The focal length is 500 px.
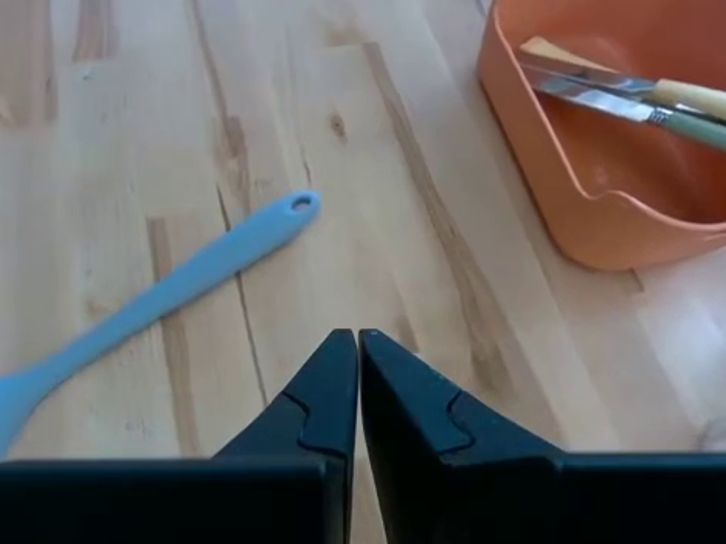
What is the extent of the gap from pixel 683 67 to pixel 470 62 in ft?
0.450

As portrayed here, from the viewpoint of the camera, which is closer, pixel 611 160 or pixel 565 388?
pixel 565 388

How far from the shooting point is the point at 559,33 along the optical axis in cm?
37.6

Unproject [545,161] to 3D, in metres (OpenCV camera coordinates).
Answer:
(0.103, -0.063, 0.298)

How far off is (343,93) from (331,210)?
91 millimetres

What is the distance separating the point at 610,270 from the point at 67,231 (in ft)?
1.032

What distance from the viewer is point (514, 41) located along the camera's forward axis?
36.3cm

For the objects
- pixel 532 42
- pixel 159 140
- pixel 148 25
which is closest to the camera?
pixel 159 140

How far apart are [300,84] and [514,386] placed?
0.232m

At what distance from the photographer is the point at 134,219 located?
0.281 metres

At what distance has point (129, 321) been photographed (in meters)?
0.252

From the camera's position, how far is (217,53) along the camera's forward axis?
0.340 metres

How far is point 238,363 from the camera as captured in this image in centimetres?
25.9

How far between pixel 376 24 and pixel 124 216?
0.228m

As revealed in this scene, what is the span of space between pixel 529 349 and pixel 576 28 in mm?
243

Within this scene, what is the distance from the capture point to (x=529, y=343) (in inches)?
11.39

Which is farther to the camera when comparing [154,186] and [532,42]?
[532,42]

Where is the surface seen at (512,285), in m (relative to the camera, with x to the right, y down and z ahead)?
(0.086, 0.008, 0.302)

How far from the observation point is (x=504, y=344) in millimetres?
287

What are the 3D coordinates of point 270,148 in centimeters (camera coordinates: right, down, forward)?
(-5.8, -7.8, 31.5)

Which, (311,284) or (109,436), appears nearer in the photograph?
(109,436)

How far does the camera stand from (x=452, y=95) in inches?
13.97

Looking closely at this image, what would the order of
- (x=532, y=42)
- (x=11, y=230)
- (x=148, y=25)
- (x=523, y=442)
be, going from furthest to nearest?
(x=532, y=42) > (x=148, y=25) > (x=11, y=230) > (x=523, y=442)
